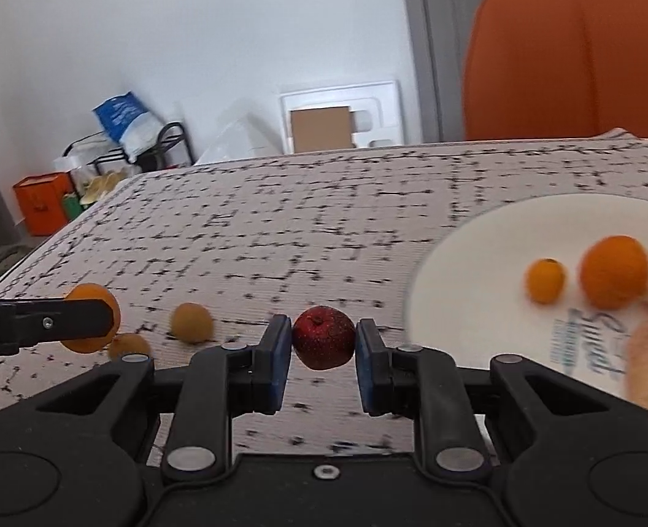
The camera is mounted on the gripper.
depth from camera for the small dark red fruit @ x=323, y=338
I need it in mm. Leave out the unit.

129

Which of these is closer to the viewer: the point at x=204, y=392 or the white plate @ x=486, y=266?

point at x=204, y=392

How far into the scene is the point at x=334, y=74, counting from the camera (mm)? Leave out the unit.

1629

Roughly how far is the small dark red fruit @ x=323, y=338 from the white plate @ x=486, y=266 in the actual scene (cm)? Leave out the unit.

16.0

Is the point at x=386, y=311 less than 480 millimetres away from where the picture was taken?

Yes.

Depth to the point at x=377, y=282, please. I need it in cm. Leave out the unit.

29.6

